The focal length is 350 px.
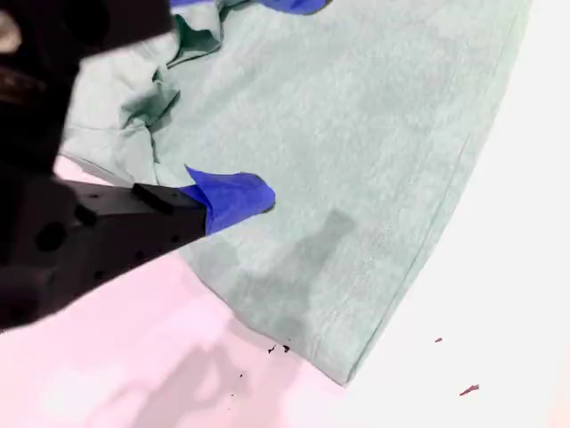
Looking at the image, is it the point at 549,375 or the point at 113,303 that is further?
the point at 113,303

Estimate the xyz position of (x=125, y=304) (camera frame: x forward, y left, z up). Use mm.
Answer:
(157, 73, -38)

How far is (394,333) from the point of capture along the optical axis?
12.0cm

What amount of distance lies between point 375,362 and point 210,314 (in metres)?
0.07

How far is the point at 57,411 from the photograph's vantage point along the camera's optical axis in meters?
0.15

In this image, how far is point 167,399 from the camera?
136 millimetres

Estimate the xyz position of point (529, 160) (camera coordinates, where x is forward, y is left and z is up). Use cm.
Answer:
(11.9, -8.3, 2.0)

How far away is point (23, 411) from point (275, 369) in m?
0.13

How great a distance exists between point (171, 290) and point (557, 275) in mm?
141

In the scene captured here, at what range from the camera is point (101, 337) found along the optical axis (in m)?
0.16

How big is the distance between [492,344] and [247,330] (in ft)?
0.28

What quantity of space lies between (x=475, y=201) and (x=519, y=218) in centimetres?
1.4

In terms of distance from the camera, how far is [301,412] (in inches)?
4.78

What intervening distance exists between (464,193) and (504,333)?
4.8 centimetres

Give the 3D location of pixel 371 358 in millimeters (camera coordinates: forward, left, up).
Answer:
(120, -29, -48)

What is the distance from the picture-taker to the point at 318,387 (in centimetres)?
12.3

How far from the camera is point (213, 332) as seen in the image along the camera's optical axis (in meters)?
0.14

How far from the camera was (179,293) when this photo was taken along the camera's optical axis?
5.85 inches

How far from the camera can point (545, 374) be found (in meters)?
0.10

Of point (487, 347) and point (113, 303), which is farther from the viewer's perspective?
point (113, 303)
